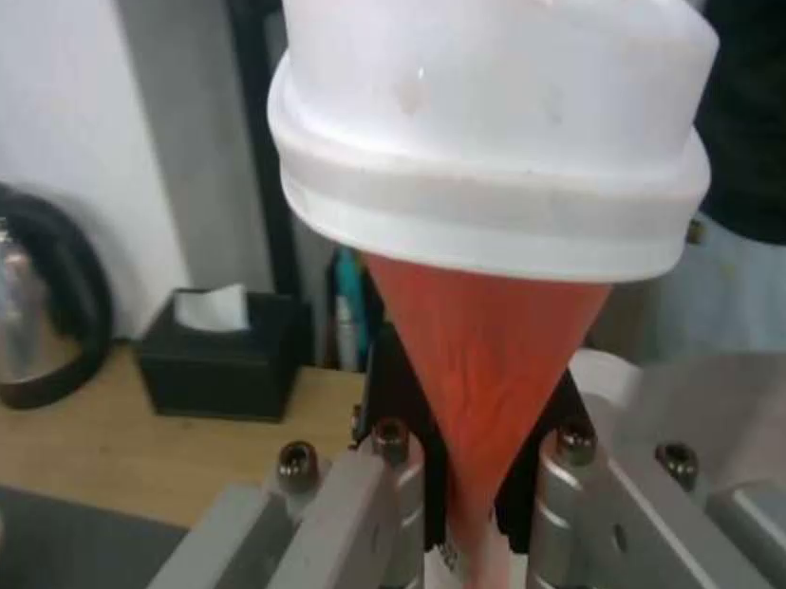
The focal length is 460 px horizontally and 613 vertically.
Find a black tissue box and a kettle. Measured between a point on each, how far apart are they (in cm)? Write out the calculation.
Black tissue box: pixel (198, 374), depth: about 66.0 cm
Kettle: pixel (34, 286), depth: about 67.0 cm
Difference across the image: about 26.5 cm
Depth difference = 67.0 - 66.0 = 1.0 cm
Total distance = sqrt(difference across the image^2 + depth difference^2) = sqrt(26.5^2 + 1.0^2) = 26.5 cm
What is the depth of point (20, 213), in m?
0.656
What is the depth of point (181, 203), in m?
0.716
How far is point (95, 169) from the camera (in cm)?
64.5
